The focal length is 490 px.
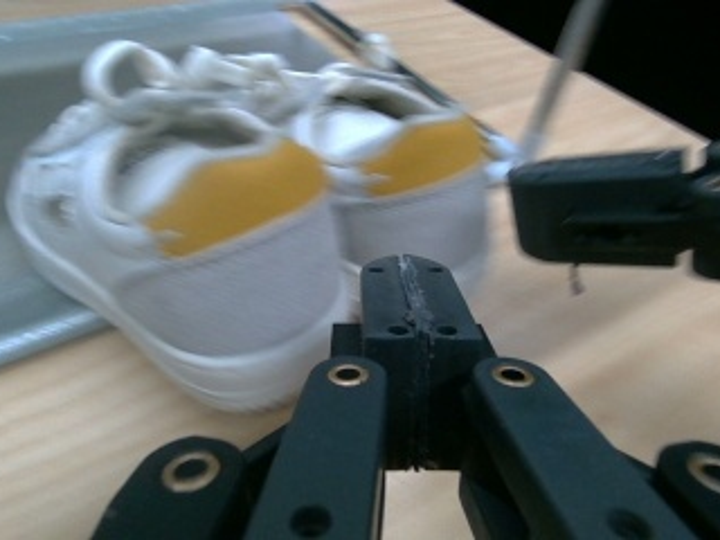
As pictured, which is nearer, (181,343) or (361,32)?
(181,343)

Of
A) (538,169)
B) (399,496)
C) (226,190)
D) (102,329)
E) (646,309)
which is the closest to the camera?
(226,190)

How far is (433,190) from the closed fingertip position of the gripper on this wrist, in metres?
0.042

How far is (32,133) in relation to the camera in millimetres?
242

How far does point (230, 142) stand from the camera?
148mm

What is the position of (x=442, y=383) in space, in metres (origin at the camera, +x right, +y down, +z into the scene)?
(0.013, 0.018, 0.079)

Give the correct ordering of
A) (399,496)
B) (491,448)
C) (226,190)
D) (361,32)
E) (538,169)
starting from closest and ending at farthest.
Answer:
(491,448)
(226,190)
(538,169)
(399,496)
(361,32)

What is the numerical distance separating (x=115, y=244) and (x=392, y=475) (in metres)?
0.106

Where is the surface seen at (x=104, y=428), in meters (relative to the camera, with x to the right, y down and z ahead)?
(-0.080, 0.050, 0.152)

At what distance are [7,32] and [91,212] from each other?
10.88 inches

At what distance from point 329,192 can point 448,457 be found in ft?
0.239

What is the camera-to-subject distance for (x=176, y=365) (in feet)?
0.426

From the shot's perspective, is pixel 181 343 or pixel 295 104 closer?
pixel 181 343

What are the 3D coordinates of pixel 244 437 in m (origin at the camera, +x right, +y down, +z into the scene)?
(-0.037, 0.054, 0.155)

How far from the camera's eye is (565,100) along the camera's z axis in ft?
1.126

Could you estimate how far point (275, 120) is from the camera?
156 mm

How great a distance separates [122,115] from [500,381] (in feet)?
0.404

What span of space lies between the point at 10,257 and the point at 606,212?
0.210 metres

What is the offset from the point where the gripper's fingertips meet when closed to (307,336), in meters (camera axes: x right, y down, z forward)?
(-0.022, 0.010, 0.016)

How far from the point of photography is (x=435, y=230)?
14.3 cm

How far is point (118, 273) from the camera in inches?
4.71

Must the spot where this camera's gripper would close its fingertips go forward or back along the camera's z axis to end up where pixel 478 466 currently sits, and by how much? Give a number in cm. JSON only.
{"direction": "back", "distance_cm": 3.9}

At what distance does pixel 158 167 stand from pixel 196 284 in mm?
36

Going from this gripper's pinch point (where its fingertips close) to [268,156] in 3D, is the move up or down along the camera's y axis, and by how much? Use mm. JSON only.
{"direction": "up", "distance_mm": 33}

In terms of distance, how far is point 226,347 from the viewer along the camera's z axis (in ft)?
0.402

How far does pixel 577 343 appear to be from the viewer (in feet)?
0.644

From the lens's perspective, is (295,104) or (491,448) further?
(295,104)
